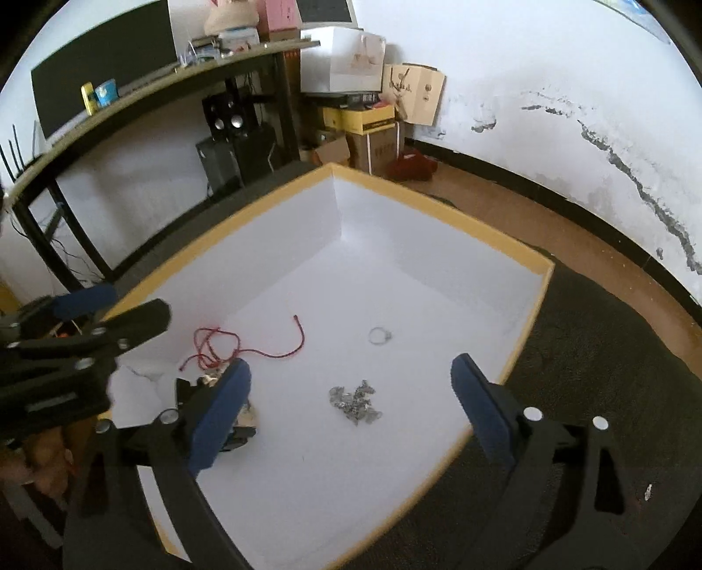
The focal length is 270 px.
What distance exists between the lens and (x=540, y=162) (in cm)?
101.6

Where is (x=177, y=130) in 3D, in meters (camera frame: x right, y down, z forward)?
(-0.771, -0.690, 0.840)

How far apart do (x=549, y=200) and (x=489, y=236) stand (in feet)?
4.524

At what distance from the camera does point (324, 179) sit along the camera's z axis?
0.894ft

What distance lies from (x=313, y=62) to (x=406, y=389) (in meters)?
1.291

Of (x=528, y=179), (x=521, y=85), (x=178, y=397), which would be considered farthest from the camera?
(x=528, y=179)

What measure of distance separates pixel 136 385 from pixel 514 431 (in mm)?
302

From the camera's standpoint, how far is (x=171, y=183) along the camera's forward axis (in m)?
0.974

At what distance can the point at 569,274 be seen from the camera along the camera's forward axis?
28.8 cm

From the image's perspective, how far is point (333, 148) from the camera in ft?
3.415

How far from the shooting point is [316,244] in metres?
0.319

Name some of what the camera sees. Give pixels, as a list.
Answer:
- red cord [275, 356]
- small pale trinket [648, 490]
- silver ring [380, 336]

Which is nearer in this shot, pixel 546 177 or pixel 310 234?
pixel 310 234

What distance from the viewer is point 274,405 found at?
0.214 meters

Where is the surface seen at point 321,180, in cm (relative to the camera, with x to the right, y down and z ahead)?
(-3.4, -11.4, 27.2)

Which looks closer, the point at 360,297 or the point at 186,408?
the point at 186,408

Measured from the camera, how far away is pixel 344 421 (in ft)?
0.667

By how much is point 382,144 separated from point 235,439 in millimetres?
1352
